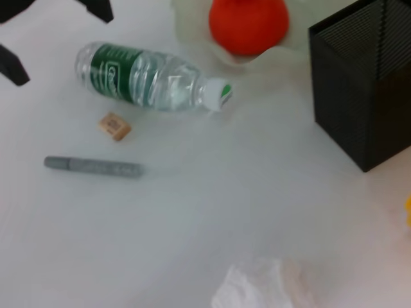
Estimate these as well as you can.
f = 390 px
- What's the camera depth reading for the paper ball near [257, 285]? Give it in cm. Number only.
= 30.0
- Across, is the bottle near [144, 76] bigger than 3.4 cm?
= Yes.
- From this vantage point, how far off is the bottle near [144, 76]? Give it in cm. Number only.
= 38.5
